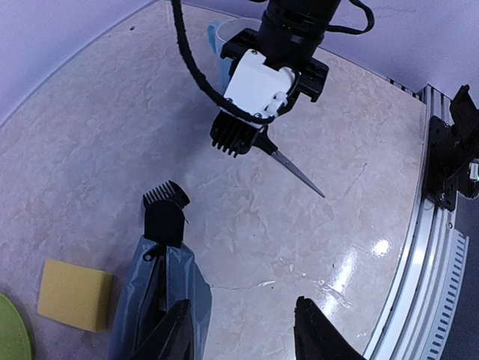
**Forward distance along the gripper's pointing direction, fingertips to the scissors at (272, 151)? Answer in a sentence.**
The forward distance from the fingertips along the gripper's pointing direction to the scissors at (272, 151) is 0.280 meters.

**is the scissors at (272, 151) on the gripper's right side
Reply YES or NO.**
YES

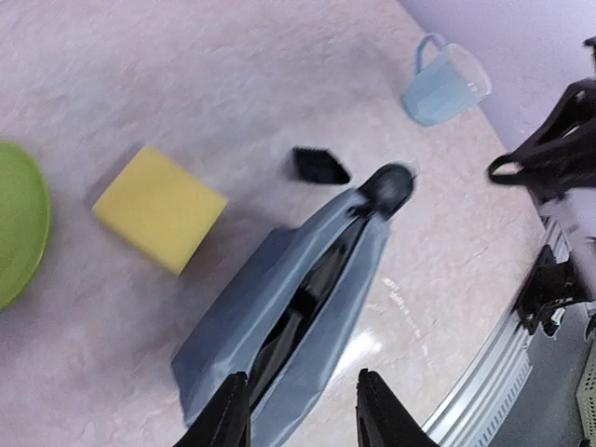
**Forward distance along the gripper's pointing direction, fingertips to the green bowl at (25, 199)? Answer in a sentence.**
The forward distance from the fingertips along the gripper's pointing direction to the green bowl at (25, 199) is 0.132 meters.

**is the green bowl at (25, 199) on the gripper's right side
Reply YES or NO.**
NO

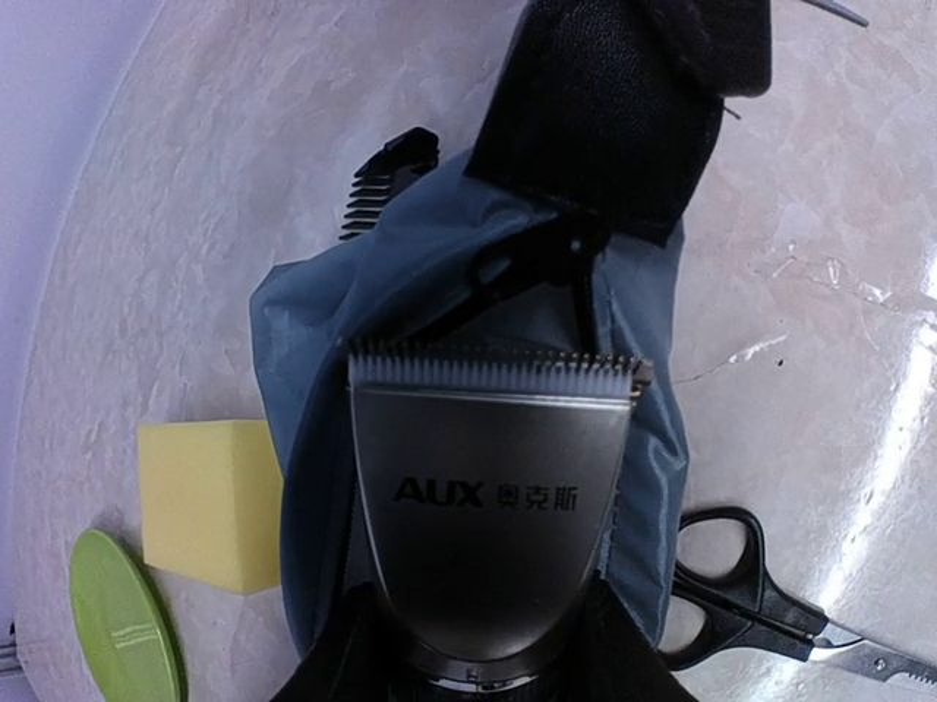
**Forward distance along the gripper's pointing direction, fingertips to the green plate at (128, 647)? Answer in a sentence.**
The forward distance from the fingertips along the gripper's pointing direction to the green plate at (128, 647) is 0.080 meters.

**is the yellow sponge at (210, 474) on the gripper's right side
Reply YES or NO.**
NO

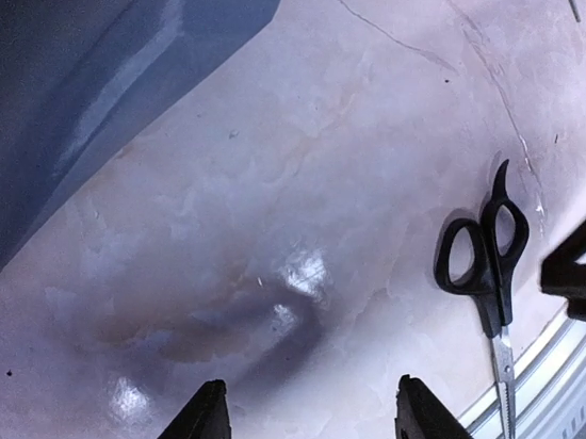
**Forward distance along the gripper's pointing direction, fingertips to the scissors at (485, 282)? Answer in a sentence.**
The forward distance from the fingertips along the gripper's pointing direction to the scissors at (485, 282) is 0.057 meters.

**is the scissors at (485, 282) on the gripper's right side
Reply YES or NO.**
YES

